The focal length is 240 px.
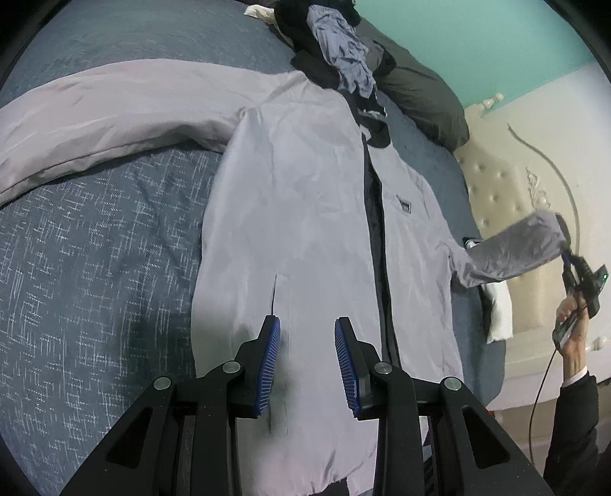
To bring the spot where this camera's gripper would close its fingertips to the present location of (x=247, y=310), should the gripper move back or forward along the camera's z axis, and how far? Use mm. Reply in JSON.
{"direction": "forward", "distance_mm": 39}

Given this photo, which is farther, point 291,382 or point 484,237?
point 484,237

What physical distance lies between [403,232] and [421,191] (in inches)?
7.93

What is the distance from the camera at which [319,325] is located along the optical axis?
21.8 centimetres

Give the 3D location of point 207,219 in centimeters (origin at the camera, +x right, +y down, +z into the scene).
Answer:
(-7.2, -2.9, 15.9)

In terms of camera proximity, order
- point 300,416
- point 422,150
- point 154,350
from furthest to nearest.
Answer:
point 422,150 > point 300,416 > point 154,350

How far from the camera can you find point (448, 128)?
0.82 metres

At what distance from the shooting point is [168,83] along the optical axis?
161 millimetres

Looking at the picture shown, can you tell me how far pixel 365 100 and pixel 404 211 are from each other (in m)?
0.35

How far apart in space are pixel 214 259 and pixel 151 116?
0.14 meters

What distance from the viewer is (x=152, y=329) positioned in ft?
0.45

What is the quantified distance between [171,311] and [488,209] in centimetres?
123.6

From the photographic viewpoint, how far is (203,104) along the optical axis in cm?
18.1

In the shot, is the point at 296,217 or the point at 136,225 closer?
the point at 136,225

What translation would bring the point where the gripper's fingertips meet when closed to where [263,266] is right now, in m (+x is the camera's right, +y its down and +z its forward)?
(-0.036, -0.029, 0.062)

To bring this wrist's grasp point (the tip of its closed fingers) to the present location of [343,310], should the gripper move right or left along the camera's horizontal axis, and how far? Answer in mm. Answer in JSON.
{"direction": "right", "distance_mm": 40}

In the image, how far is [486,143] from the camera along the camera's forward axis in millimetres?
834

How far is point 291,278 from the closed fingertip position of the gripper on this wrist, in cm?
8.4

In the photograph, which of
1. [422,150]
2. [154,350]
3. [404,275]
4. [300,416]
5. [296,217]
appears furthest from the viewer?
[422,150]

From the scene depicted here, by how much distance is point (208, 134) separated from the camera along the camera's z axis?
0.18 meters

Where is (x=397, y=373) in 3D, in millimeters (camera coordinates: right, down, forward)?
(34, 42, 75)

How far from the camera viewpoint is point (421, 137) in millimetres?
808

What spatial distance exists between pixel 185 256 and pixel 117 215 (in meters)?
0.07

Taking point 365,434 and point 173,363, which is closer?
point 173,363

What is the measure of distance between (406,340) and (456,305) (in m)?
0.32

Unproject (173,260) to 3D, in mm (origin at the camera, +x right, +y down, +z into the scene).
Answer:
(-106, 0, 164)

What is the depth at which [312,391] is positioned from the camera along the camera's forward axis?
189 mm
